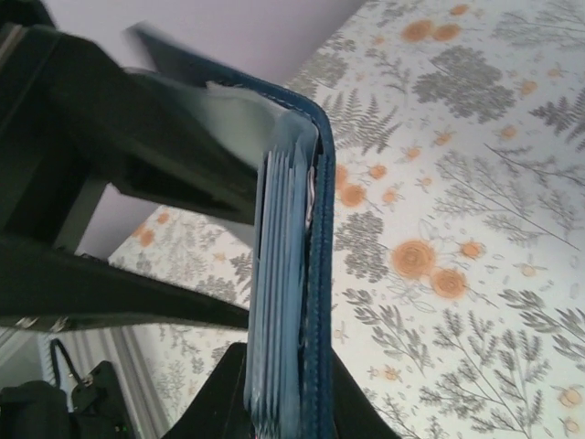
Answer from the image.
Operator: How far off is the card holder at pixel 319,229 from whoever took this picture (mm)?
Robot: 73 millimetres
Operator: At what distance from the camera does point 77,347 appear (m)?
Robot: 0.552 metres
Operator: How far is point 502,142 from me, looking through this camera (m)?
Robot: 0.406 metres
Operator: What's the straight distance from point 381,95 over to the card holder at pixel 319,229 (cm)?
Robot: 47.7 centimetres
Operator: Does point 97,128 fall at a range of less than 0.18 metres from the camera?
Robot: Yes
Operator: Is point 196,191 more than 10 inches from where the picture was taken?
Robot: No
